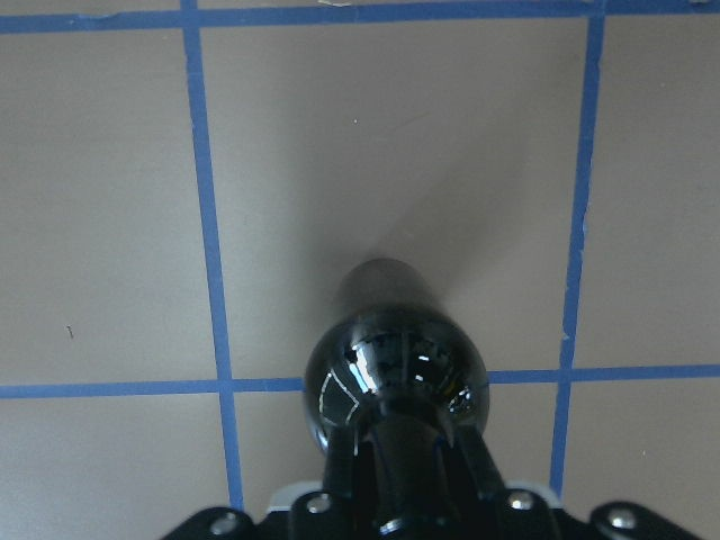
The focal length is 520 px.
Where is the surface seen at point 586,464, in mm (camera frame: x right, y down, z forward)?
(166, 146, 389)

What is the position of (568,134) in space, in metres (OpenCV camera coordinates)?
(0.128, -0.084, 0.326)

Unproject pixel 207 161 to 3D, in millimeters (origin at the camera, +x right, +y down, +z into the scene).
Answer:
(-99, -68, 329)

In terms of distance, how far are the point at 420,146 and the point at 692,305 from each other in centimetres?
21.8

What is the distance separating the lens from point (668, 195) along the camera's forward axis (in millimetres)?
337

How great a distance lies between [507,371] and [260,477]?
199mm

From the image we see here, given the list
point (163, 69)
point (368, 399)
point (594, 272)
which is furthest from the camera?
point (594, 272)

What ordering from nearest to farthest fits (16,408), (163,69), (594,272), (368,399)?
(368,399)
(163,69)
(594,272)
(16,408)

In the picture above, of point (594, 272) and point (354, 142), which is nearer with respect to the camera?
point (354, 142)

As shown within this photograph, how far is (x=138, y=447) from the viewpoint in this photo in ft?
1.254

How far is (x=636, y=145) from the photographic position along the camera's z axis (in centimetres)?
32.8

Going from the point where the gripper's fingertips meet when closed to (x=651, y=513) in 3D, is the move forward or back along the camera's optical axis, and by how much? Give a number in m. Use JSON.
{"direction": "back", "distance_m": 0.053}

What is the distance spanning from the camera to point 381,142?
32.7 cm

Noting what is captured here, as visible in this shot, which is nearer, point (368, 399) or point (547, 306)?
point (368, 399)

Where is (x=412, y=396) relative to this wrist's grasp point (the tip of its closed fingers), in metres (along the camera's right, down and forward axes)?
(0.004, -0.016, 0.012)

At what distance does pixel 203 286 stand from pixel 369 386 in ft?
0.676

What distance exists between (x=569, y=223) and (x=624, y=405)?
14.4cm

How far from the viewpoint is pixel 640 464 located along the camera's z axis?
1.276 feet

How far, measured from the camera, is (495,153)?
32.9 centimetres

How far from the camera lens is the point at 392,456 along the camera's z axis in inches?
5.34

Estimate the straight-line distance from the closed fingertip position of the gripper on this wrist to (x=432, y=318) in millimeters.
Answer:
56

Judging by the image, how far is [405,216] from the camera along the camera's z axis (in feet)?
1.112

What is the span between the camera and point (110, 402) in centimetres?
37.3

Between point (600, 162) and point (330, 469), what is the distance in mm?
281

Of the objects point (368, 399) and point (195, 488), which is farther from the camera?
point (195, 488)

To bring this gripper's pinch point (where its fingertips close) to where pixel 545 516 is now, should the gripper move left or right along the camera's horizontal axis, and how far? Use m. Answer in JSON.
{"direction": "right", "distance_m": 0.026}

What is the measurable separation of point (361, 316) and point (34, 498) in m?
0.353
